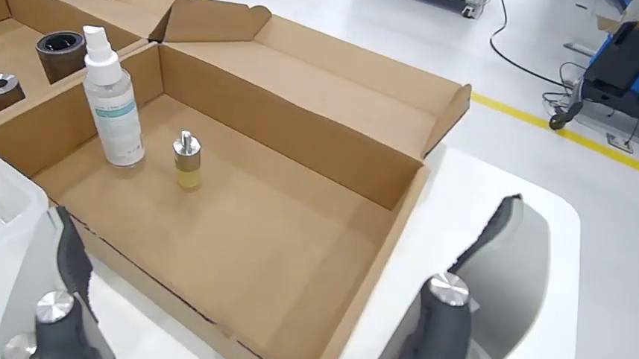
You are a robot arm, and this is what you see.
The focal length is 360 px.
How wide is the white spray bottle at (109, 87), for grasping purposes?
Answer:
1.5 inches
